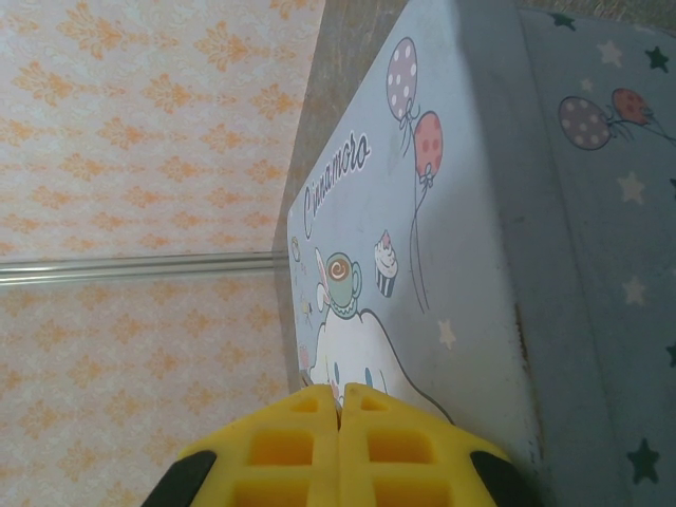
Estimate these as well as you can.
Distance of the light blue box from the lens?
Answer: 6.9 cm.
